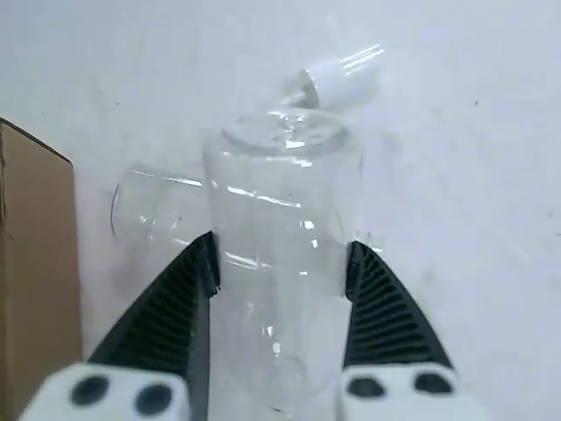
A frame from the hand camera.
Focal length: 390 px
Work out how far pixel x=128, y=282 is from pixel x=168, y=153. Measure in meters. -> Around 0.072 m.
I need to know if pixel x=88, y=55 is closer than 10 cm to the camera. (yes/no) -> No.
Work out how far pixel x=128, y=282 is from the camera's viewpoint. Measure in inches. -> Around 7.9 in.
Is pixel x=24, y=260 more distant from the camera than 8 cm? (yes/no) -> Yes.
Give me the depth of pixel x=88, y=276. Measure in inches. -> Around 7.9 in.
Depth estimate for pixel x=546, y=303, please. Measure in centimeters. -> Around 18.3 cm.
